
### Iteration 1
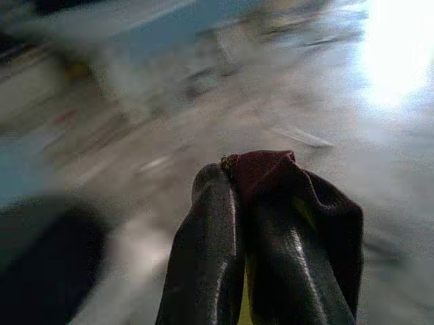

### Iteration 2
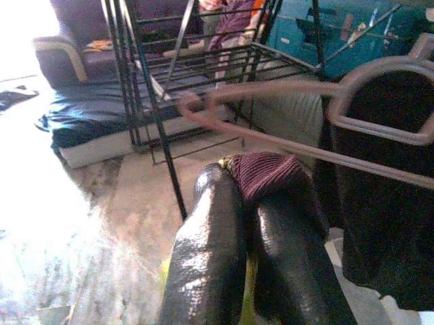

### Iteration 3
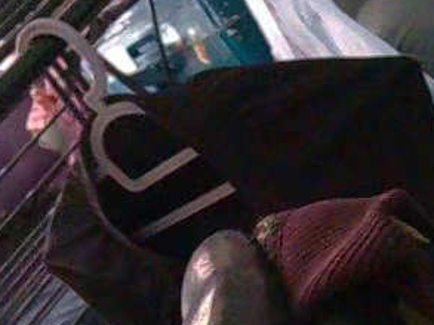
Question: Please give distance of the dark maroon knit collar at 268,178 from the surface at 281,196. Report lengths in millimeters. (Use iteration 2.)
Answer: 6

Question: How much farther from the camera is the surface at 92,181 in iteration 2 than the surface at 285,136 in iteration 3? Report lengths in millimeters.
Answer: 798

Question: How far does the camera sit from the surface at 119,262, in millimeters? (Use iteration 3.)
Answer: 432

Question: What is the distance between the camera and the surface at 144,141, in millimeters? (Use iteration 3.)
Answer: 419

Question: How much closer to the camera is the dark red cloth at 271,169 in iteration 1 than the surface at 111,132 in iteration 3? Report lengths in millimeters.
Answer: 345

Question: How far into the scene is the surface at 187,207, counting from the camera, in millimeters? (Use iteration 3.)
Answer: 411

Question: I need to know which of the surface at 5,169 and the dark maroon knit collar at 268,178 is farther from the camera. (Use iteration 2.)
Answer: surface at 5,169

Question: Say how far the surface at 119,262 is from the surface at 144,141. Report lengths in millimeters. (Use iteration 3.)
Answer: 90

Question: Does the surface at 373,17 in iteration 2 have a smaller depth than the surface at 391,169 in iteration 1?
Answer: yep

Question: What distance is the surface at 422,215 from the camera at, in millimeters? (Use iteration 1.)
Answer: 837

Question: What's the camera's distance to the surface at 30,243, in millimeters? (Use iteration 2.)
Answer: 913

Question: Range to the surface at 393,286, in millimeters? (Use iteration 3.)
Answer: 68

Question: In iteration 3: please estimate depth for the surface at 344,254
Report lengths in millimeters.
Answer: 68

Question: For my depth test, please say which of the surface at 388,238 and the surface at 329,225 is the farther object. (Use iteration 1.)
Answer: surface at 388,238

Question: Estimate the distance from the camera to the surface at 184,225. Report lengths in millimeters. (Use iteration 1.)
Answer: 67

